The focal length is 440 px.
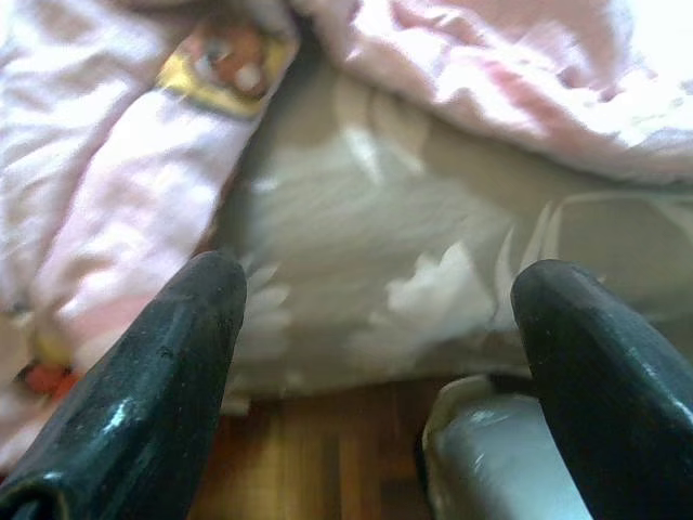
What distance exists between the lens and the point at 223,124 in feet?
0.592

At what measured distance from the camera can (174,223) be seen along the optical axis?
0.165m

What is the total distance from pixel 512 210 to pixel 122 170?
0.168 m

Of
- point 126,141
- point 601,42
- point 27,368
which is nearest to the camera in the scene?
point 126,141

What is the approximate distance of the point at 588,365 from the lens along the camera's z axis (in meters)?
0.071

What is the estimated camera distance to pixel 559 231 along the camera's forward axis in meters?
0.202

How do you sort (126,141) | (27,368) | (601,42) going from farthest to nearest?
(27,368)
(601,42)
(126,141)

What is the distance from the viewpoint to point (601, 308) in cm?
7.2

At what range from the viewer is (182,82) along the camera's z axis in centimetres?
17.6

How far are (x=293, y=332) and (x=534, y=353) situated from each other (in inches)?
5.84

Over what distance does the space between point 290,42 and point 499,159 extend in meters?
0.109

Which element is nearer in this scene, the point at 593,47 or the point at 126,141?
the point at 126,141

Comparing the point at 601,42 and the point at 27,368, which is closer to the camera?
the point at 601,42

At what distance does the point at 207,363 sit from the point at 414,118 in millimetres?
169

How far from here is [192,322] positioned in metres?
0.069

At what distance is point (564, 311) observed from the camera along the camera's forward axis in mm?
78

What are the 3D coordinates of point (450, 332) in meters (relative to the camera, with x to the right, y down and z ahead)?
(0.054, 0.037, 0.221)

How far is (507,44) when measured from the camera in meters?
0.200

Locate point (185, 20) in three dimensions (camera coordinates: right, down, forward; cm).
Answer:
(-6.7, -10.1, 18.2)

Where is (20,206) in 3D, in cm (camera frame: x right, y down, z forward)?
(-12.7, -2.1, 16.9)

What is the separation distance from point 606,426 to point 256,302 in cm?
17.1

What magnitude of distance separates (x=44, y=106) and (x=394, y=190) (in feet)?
0.490

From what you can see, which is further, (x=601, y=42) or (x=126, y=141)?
(x=601, y=42)
